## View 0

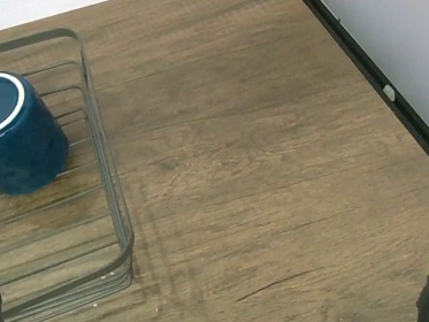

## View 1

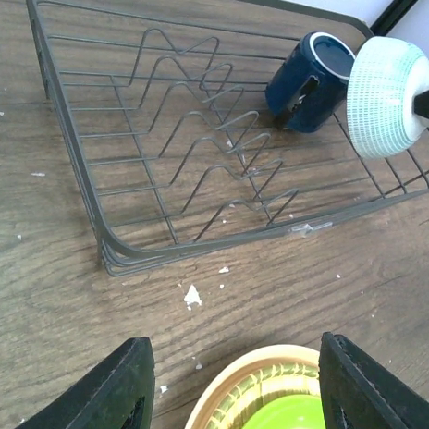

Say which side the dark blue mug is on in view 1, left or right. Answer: right
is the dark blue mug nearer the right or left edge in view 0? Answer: left
